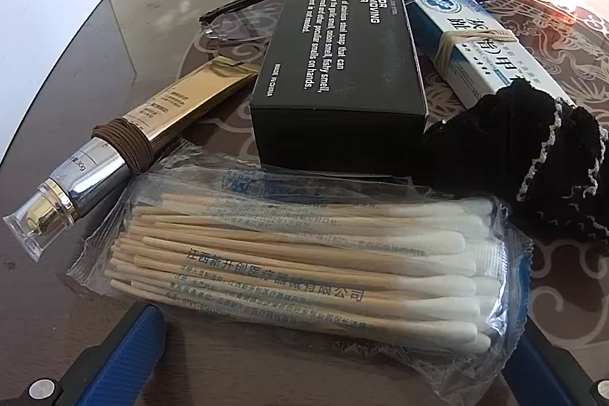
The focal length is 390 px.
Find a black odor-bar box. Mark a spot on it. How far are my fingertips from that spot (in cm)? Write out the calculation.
Where the fingertips would meet: pixel (323, 297), depth ~ 13.1 cm
Black odor-bar box: pixel (339, 91), depth ~ 12.4 cm
Ahead = object depth - fingertip depth = 12.4 - 13.1 = -0.7 cm
Right of the fingertips ~ 0.5 cm
Down from the fingertips ~ -7.0 cm
Straight-line distance = sqrt(ahead**2 + right**2 + down**2) = sqrt((-0.7)**2 + 0.5**2 + (-7.0)**2) = 7.1 cm
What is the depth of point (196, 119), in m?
0.161
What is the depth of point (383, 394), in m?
0.102
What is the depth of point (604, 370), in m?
0.099
